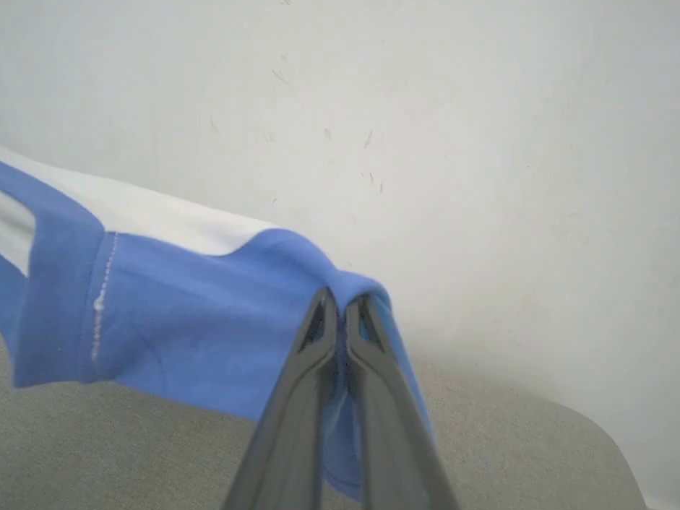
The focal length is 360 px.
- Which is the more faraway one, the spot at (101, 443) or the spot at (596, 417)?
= spot at (596, 417)
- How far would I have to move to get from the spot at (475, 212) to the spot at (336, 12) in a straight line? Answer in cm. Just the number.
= 32.8
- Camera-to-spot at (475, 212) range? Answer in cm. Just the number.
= 51.6
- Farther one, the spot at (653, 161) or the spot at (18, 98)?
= spot at (18, 98)
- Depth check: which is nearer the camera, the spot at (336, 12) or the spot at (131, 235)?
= spot at (131, 235)
